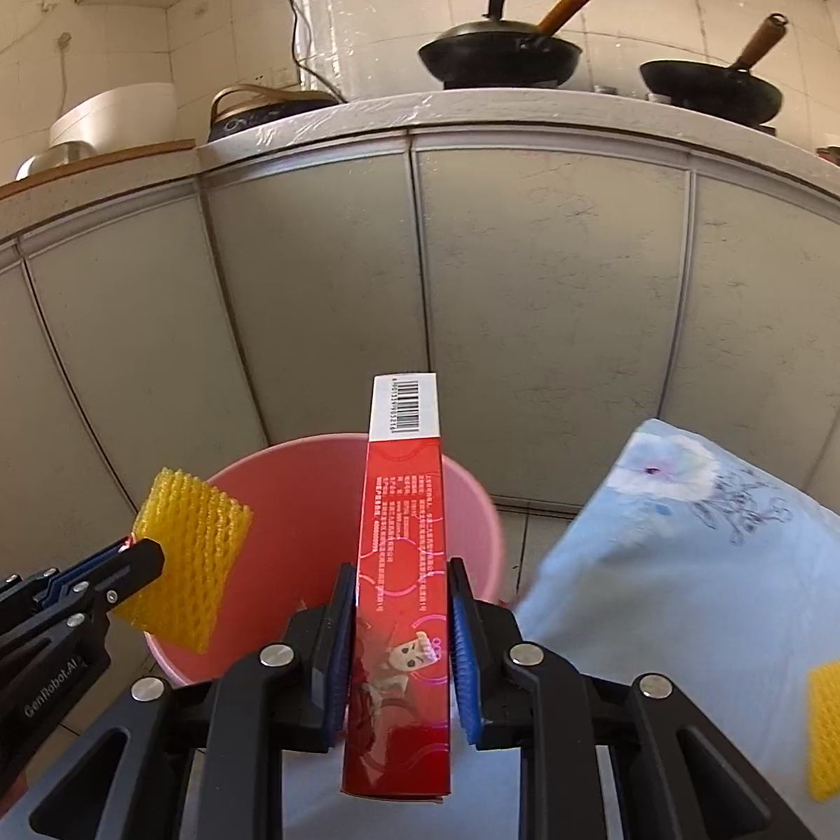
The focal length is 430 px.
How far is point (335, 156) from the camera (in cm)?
52.9
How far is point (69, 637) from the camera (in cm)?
9.1
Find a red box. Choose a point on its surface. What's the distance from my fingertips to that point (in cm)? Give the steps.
Where the fingertips would meet: at (403, 580), depth ≈ 12.9 cm
Red box: at (396, 754), depth ≈ 7.7 cm
Forward = object depth − fingertip depth = 7.7 − 12.9 = -5.2 cm
Right of the fingertips ≈ -0.2 cm
Down from the fingertips ≈ 2.6 cm
Distance = √(forward² + right² + down²) = √((-5.2)² + (-0.2)² + 2.6²) = 5.8 cm
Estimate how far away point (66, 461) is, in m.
0.463
